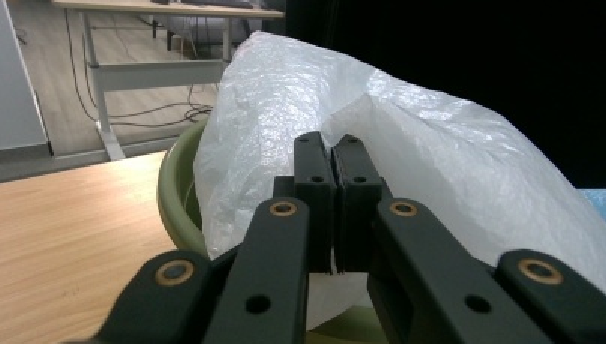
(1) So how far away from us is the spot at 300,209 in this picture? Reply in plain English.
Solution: It's 3 in away.
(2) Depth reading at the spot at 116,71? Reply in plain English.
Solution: I'd estimate 66 in.
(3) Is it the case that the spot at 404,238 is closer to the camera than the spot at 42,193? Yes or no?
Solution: yes
